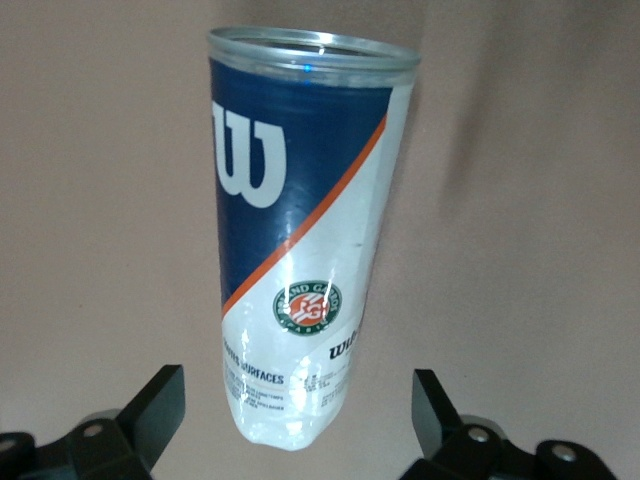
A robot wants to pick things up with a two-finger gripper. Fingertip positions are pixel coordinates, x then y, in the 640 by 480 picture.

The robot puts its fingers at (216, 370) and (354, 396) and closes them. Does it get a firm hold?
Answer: No

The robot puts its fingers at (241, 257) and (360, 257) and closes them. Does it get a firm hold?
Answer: No

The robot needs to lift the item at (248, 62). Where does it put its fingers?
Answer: [[211, 264], [388, 295]]

